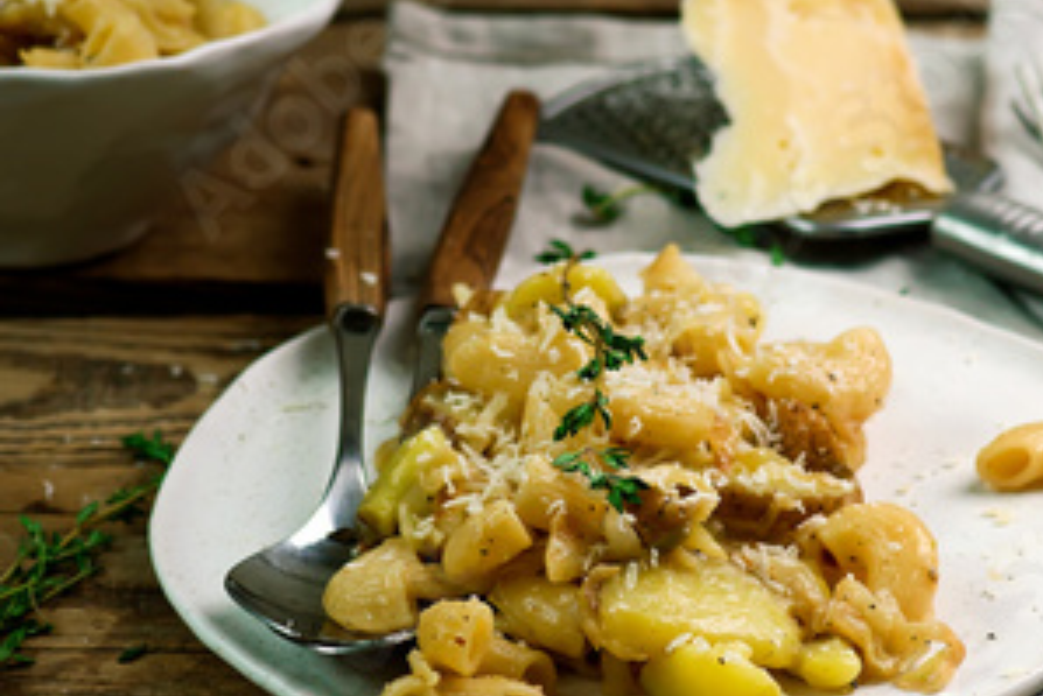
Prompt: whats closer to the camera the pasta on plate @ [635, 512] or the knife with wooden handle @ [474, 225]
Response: Between the pasta on plate @ [635, 512] and the knife with wooden handle @ [474, 225], the lens is nearest to the pasta on plate.

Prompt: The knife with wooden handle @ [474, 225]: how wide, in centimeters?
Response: A grasp on the knife with wooden handle @ [474, 225] requires a jaw opening of about 1.8 cm.

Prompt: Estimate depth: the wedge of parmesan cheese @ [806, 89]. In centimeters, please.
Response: Along the camera's viewing axis, the wedge of parmesan cheese @ [806, 89] is 93.6 cm out.

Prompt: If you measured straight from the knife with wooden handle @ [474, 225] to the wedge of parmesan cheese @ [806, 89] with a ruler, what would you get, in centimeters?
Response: distance from the knife with wooden handle @ [474, 225] to the wedge of parmesan cheese @ [806, 89] is roughly 11.5 cm

